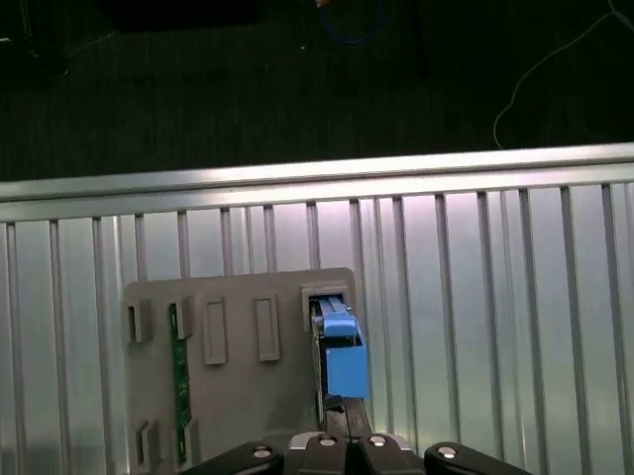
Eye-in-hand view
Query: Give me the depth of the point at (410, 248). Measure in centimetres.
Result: 36.0 centimeters
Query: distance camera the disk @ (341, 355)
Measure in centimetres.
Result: 20.3 centimeters
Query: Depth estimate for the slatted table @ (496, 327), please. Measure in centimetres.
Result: 36.0 centimeters
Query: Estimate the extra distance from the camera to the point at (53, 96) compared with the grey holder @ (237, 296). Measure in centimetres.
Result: 80.0 centimeters
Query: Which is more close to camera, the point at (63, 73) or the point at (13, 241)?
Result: the point at (13, 241)
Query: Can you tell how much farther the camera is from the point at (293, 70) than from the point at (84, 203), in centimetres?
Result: 79.5 centimeters
